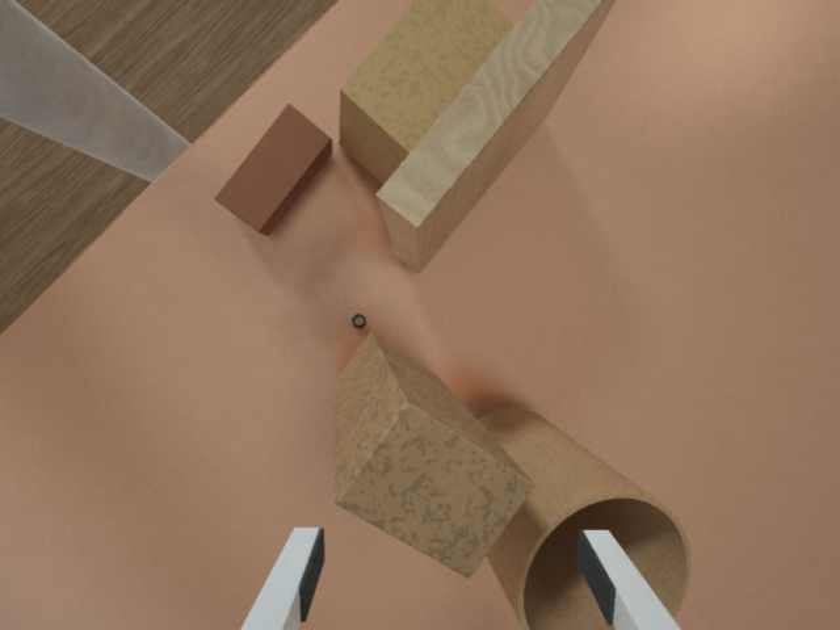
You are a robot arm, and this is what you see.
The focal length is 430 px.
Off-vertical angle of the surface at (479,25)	90 degrees
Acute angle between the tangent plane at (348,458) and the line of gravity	0 degrees
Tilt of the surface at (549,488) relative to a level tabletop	90 degrees
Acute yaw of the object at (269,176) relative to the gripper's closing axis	52 degrees
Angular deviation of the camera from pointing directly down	13 degrees
